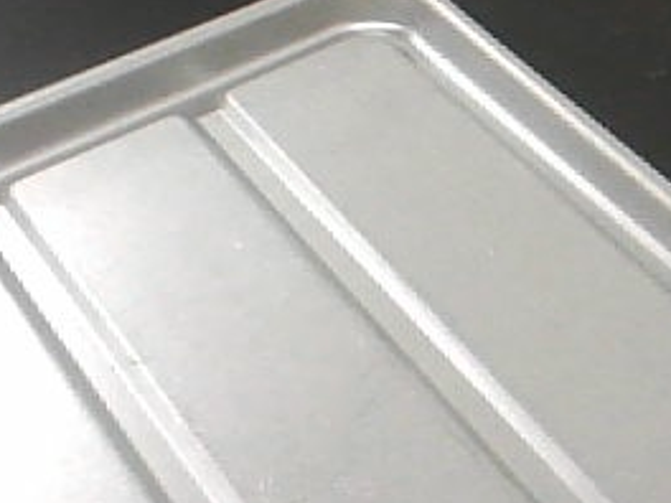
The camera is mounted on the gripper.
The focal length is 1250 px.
> Is it the spot at [552, 107] or the spot at [529, 499] that's closer to the camera?
The spot at [529, 499].
> Order the spot at [74, 280] and the spot at [278, 494] by distance to the camera: which is closest?
The spot at [278, 494].
> Quick one: depth of the spot at [407, 273]? Use inches. Round it.
9 in.
> depth of the spot at [156, 229]
Use inches. Round it.
9 in.
> What's the depth to the spot at [247, 308]? Use inches. Round it.
9 in.
> How distant is the spot at [552, 107] from the spot at [247, 308]? Use inches. Round it.
3 in.
